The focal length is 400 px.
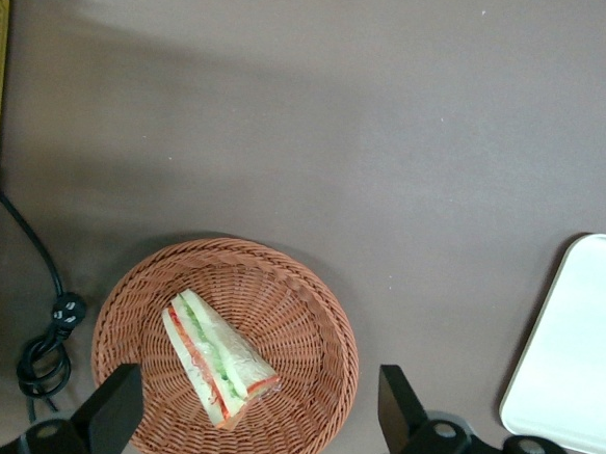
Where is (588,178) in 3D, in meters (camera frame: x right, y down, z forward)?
(0.323, -0.055, 0.463)

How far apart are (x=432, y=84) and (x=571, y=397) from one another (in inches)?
16.50

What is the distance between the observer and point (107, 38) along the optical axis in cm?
43.3

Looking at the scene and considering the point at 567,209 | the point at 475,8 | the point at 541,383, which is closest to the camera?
the point at 475,8

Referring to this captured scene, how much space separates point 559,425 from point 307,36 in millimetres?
561

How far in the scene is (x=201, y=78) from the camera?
0.441 m

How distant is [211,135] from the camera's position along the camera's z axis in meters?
0.450

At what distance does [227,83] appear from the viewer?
17.40 inches

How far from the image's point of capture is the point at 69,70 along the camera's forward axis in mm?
436

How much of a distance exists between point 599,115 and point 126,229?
54.6 cm

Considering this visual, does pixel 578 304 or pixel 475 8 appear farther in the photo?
pixel 578 304

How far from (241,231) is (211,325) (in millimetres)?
114

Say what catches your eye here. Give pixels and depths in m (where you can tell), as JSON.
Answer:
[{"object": "round reddish-brown basket", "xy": [303, 297], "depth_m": 0.462}, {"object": "sandwich", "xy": [218, 354], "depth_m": 0.391}, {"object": "coiled cable", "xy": [48, 340]}, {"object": "cream tray", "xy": [578, 350], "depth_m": 0.491}]

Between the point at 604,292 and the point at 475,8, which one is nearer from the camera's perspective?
the point at 475,8

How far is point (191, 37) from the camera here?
434 mm

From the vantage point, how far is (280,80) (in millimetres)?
442

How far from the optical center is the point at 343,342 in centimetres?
43.1

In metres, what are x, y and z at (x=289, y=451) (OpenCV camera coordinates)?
(-0.016, 0.264, 0.462)
